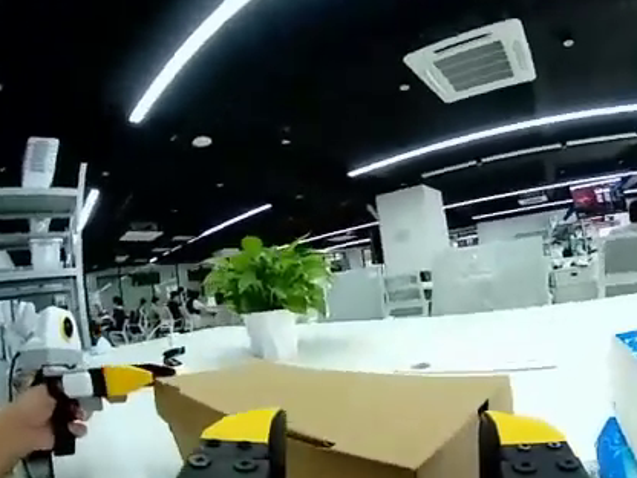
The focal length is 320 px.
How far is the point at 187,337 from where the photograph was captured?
1.533 m

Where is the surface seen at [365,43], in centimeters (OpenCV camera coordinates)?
(29.4, -151.2, 213.7)

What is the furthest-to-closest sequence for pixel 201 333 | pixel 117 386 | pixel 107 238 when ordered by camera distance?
1. pixel 107 238
2. pixel 201 333
3. pixel 117 386

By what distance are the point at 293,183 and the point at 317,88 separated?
208.6 cm

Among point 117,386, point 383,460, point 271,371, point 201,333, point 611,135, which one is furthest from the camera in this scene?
point 611,135

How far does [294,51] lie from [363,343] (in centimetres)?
223.7

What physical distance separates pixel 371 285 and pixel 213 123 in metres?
2.265

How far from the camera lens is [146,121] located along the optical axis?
2729 mm

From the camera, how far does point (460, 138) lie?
3546 mm

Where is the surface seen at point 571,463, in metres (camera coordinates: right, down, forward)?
(0.063, 0.057, 0.048)

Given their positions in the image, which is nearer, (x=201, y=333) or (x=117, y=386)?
(x=117, y=386)

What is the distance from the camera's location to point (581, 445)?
0.552ft

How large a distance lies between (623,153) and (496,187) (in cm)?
260.8

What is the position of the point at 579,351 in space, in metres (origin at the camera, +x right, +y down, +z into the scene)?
(0.432, 0.183, 0.384)

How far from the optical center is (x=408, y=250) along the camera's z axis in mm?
5408

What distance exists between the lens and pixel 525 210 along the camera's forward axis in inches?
183.50

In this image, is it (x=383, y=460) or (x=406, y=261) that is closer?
(x=383, y=460)

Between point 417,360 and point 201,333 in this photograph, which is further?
point 201,333

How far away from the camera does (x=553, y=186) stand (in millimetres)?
4421

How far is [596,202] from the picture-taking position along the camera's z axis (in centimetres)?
232.8

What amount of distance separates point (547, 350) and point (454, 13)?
2.301m

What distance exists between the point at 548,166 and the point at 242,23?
505.9 centimetres

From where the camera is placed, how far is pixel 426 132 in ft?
11.593
